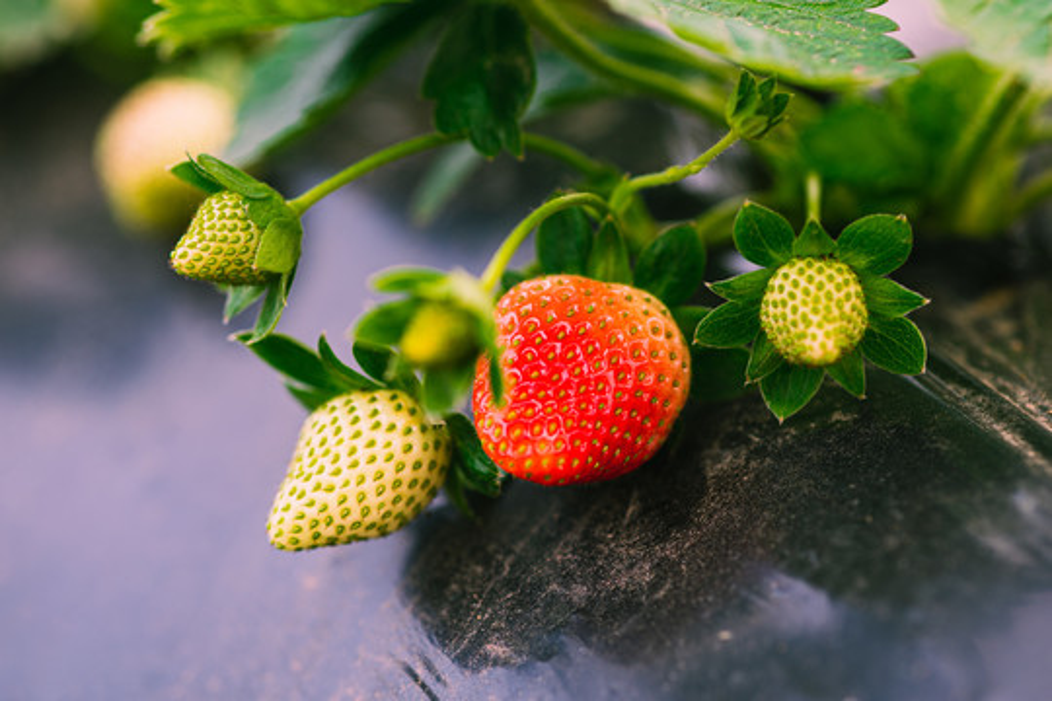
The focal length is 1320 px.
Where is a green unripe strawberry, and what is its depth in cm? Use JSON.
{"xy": [359, 472], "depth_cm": 20.0}
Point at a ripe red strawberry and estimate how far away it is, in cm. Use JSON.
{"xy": [581, 380], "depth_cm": 19.2}
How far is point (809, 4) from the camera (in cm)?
19.2
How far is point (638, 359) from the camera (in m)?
0.194
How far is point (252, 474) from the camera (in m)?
0.267
